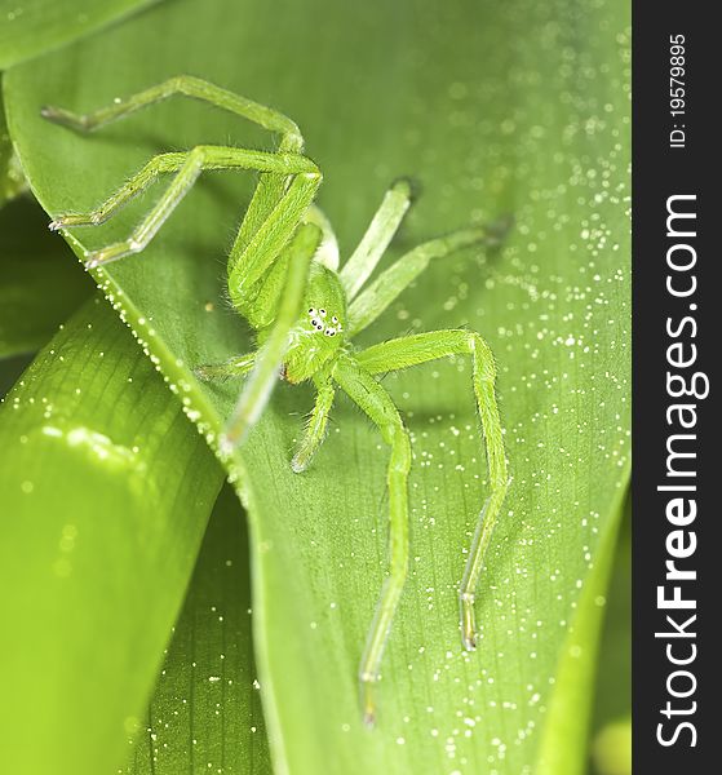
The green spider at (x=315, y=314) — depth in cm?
8.4 cm
